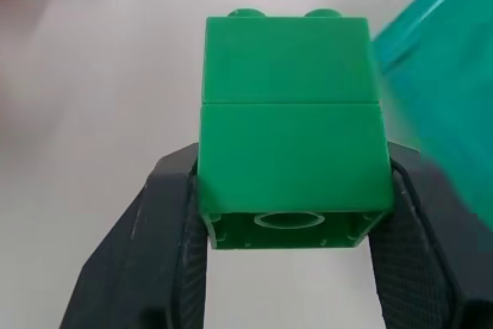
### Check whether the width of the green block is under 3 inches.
Yes.

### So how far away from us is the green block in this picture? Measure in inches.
Approximately 3.3 inches.

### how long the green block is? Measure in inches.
It's about 1.9 inches long.

